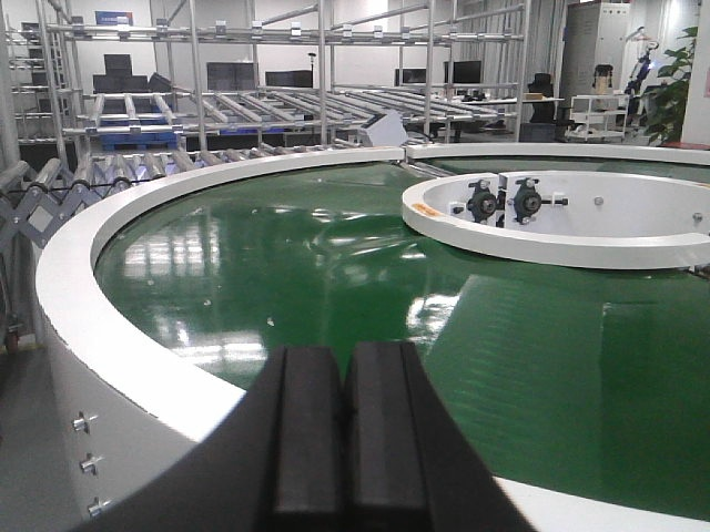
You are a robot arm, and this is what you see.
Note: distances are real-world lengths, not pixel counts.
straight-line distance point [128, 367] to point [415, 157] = 135.7 centimetres
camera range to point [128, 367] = 42.1 centimetres
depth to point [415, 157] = 167.7 centimetres
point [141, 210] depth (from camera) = 101.6 centimetres
